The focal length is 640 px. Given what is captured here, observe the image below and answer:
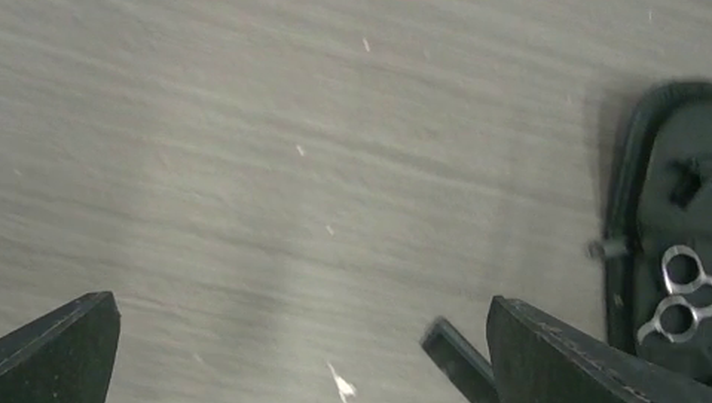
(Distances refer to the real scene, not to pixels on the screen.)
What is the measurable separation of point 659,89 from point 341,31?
179 mm

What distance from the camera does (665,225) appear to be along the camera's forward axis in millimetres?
391

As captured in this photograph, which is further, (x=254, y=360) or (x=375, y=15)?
(x=375, y=15)

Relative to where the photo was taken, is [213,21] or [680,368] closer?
[213,21]

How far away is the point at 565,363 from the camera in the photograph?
10.5cm

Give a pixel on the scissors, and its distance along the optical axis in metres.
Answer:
(683, 295), 0.388 metres

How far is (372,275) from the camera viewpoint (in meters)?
0.346

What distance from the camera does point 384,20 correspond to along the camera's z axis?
370 mm

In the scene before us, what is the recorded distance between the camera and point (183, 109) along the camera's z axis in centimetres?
33.1

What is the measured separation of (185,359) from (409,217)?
141 millimetres

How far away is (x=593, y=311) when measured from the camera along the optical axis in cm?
38.0

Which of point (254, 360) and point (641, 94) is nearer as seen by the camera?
point (254, 360)

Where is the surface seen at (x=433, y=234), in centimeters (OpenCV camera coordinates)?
(4.2, 1.8, 36.0)

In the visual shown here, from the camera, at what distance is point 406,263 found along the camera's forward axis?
353mm

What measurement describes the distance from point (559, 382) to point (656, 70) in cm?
36.3

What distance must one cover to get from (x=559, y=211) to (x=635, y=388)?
0.307 meters

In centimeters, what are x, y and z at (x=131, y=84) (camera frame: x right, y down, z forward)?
(-11.6, -6.0, 32.6)

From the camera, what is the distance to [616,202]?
38.1cm
